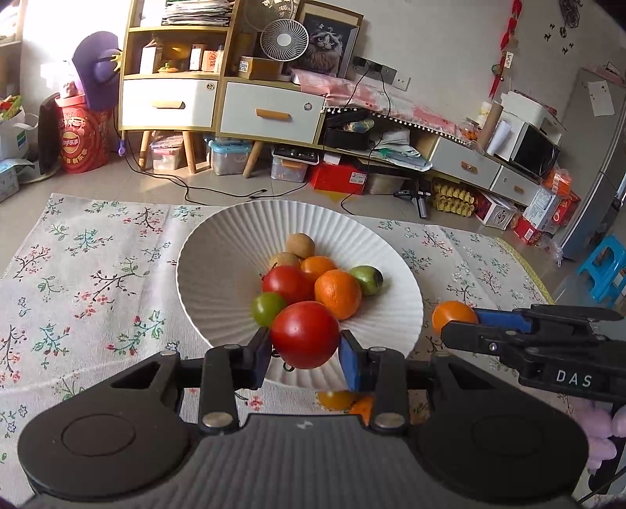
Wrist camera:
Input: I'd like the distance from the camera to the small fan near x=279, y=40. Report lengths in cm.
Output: 84.8 cm.
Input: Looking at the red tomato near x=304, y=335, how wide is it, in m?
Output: 0.034 m.
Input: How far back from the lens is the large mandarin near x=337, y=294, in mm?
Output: 225 mm.
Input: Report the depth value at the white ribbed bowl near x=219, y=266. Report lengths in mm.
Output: 241 mm.
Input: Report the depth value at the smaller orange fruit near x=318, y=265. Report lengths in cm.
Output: 26.0 cm.
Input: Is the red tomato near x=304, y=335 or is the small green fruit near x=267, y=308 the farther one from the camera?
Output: The small green fruit.
